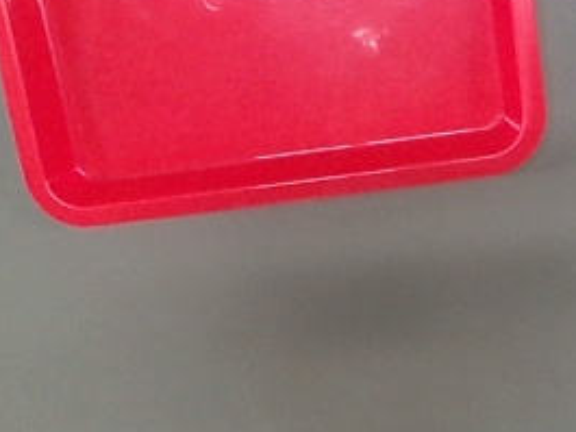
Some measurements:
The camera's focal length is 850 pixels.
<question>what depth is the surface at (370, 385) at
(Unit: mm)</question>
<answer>592mm</answer>
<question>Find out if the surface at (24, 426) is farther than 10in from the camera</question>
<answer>Yes</answer>
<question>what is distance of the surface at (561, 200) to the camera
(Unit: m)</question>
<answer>0.534m</answer>
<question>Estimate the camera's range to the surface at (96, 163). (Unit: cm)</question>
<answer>57.4cm</answer>
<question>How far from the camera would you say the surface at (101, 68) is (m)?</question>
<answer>0.555m</answer>
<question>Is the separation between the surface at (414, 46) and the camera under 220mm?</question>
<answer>No</answer>
